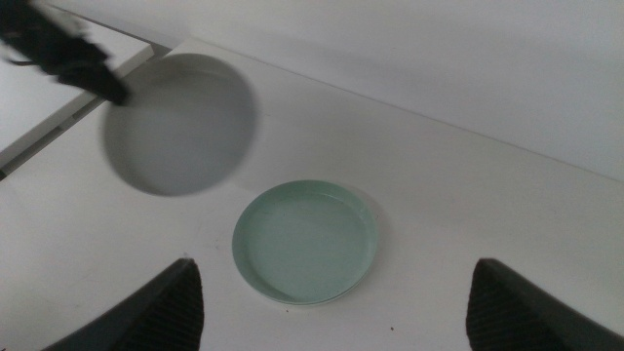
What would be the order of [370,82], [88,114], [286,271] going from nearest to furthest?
1. [286,271]
2. [370,82]
3. [88,114]

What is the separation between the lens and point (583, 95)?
1.790 feet

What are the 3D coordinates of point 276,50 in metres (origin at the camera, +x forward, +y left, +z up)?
(0.799, 0.053, 0.231)

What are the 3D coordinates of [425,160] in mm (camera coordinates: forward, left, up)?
(660, -180, 26)

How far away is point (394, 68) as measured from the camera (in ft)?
2.23

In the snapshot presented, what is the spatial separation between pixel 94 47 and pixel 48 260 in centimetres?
31.7

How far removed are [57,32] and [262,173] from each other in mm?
334

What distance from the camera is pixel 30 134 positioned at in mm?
758

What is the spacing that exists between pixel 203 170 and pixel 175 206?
0.18m

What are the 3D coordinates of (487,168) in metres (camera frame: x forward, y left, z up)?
(0.640, -0.264, 0.014)

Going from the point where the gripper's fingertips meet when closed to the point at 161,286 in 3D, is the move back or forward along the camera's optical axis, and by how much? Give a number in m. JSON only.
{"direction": "back", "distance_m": 0.021}

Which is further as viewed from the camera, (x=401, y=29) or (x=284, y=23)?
(x=284, y=23)

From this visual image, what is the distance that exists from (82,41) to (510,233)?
539mm

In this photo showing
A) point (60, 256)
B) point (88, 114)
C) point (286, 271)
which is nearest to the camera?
point (286, 271)

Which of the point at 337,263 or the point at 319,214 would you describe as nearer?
the point at 337,263

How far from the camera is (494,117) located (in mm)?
639

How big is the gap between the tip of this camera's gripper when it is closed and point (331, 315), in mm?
415

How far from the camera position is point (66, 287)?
56.6 cm

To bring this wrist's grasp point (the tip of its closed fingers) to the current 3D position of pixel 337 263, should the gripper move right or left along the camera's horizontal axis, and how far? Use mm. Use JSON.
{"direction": "right", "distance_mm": 33}

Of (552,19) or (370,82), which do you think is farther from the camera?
(370,82)

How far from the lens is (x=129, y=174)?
0.48 m

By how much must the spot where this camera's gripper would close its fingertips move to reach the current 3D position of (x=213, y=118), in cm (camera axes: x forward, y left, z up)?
(38.2, 11.2, 10.0)

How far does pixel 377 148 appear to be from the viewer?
684 millimetres

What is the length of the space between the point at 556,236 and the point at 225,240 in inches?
16.75

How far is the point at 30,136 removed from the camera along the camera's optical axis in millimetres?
760

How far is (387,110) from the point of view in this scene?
73.9 cm

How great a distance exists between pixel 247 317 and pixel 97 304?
18.9cm
